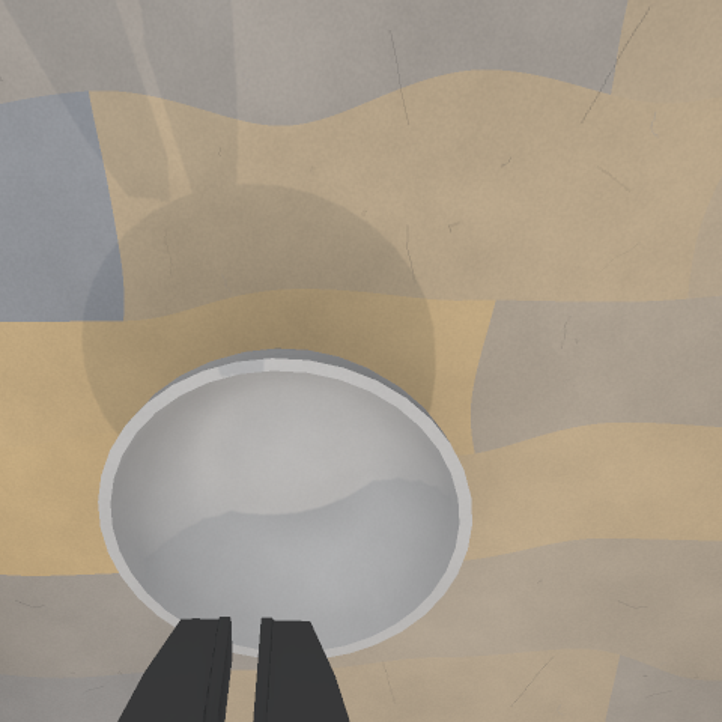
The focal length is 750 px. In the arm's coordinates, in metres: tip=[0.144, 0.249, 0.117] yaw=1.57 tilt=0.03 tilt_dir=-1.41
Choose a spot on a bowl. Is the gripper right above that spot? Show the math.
Bowl: pixel (286, 500)
Spot straight below the gripper: (272, 444)
Offset right in the picture ~ 0.004 m
Offset up in the picture ~ -0.018 m
Picture right, in the arm's axes = (cos(yaw), sin(yaw)) = (cos(1.57), sin(1.57)) = (0.001, 1.000)
Picture up, in the arm's axes = (-sin(yaw), cos(yaw)) = (-1.000, 0.001)
Move = offset right * picture right + offset up * picture up = 0.004 * (0.001, 1.000) + (-0.018) * (-1.000, 0.001) = (0.018, 0.004) m
Goal = tip + move = (0.144, 0.249) + (0.018, 0.004) = (0.162, 0.253) m
Length of the move = sqrt(0.018**2 + 0.004**2) = 0.018 m
Lined up (within 0.02 m)? 0.018 < 0.02, so yes
